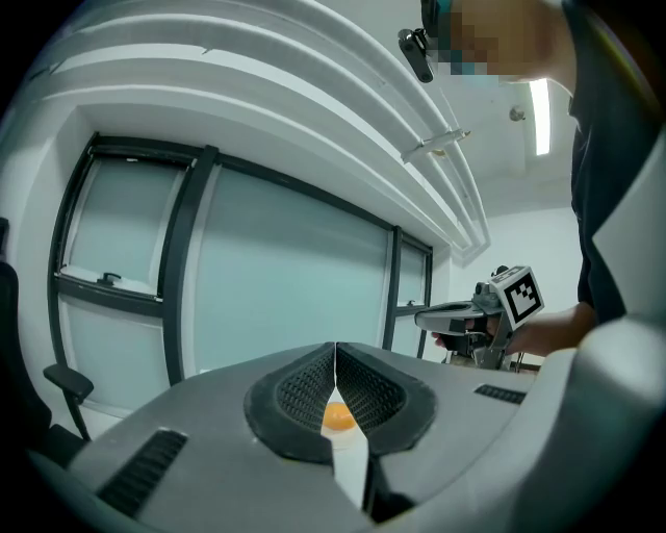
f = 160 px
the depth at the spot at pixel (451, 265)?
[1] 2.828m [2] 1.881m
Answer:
2
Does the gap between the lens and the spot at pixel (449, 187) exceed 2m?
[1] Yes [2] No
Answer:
2
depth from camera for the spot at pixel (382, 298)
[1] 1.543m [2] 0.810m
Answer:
1
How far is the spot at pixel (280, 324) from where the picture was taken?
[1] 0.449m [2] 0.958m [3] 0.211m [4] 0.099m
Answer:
2
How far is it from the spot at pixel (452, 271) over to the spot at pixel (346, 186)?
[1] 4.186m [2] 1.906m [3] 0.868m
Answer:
2
